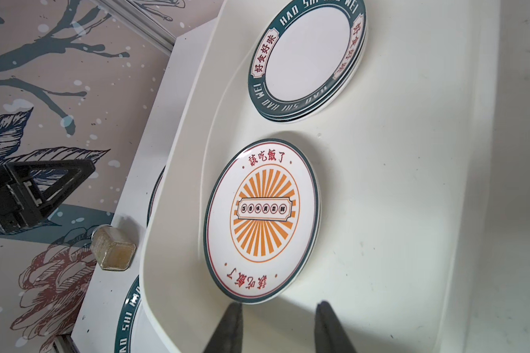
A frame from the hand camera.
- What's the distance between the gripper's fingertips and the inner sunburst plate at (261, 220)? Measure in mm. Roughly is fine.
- 229mm
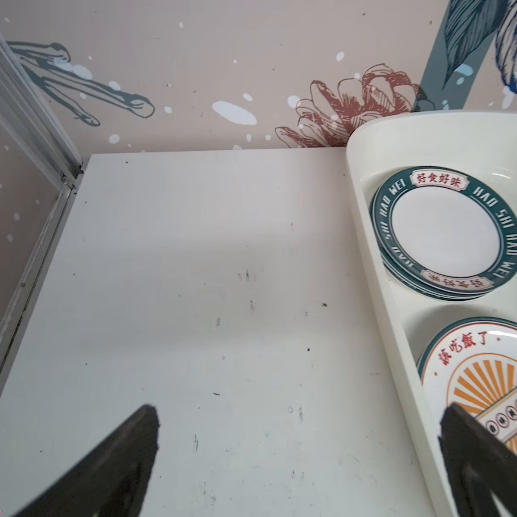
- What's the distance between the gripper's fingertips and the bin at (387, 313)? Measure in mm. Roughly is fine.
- 162mm
